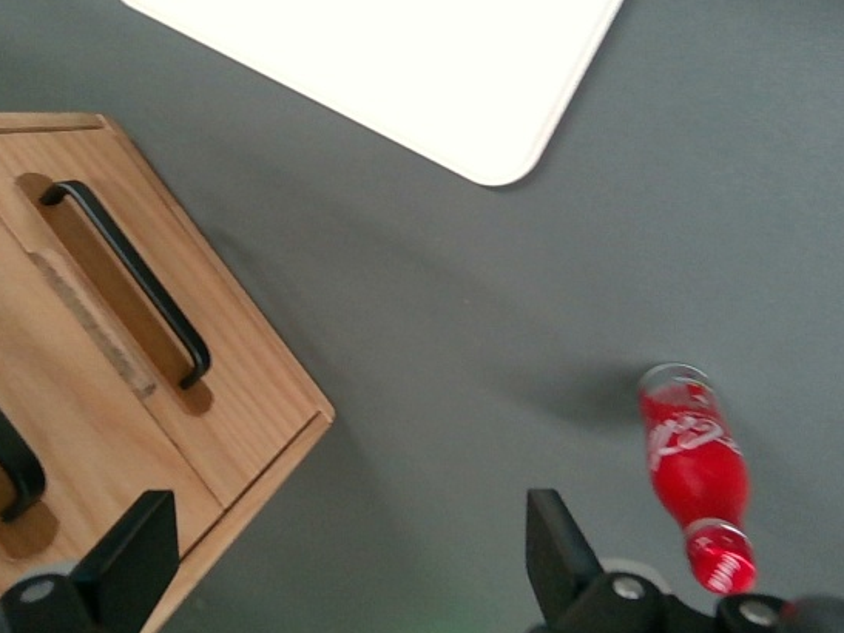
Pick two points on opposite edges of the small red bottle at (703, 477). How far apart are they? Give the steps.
Physical span: about 5.3 cm
Opposite edges: (659, 498), (745, 458)
Span in pixels = sqrt((745 - 659)^2 + (498 - 458)^2) = 95 px
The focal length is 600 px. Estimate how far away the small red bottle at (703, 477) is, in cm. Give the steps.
Depth = focal length * physical span / span in pixels = 600 * 5.3 / 95 = 33.5 cm
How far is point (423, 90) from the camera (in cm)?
43.9
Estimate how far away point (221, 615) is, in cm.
69.6
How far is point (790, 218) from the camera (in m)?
0.392
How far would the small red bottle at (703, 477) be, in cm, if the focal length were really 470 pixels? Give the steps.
Depth = focal length * physical span / span in pixels = 470 * 5.3 / 95 = 26.2 cm
